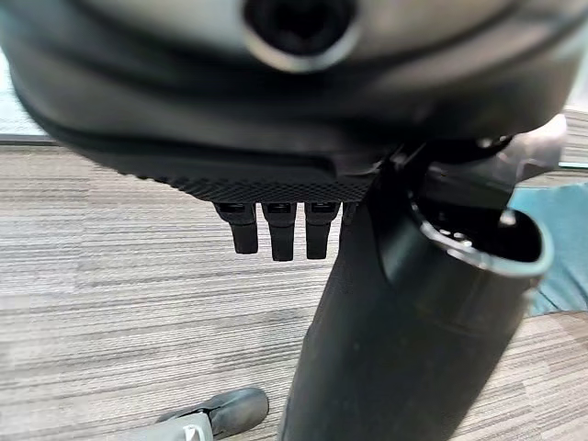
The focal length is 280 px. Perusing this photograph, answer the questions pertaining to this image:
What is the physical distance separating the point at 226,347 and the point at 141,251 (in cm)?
26.2

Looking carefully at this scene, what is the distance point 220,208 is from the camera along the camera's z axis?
12.6 cm

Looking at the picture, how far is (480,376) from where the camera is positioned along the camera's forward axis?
6.8 cm

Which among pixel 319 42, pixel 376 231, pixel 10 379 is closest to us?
pixel 319 42

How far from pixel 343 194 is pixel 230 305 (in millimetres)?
539

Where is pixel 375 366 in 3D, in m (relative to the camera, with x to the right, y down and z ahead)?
(0.017, 0.034, 0.070)

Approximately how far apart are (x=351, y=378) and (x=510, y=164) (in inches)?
2.52

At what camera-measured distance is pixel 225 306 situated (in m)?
0.567

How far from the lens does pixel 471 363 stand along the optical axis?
6.5 cm

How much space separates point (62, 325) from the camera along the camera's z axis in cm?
47.4

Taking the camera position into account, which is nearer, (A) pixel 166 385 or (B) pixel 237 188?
(B) pixel 237 188

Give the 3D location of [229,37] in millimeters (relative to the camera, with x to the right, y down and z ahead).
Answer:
(-11, -28, 41)

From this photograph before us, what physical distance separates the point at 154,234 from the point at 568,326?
1077 mm

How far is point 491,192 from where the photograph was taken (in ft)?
0.208

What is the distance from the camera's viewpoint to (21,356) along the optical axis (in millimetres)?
442

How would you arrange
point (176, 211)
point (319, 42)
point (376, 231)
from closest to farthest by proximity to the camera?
point (319, 42)
point (376, 231)
point (176, 211)

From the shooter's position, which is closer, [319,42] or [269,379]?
[319,42]

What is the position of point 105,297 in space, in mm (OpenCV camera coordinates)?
(-370, 121, 510)

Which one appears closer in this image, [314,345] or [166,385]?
[314,345]

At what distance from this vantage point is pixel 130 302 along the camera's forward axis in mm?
518

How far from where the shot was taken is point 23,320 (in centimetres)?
46.2

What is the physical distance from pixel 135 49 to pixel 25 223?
716 mm

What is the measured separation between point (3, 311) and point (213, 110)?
66.0cm
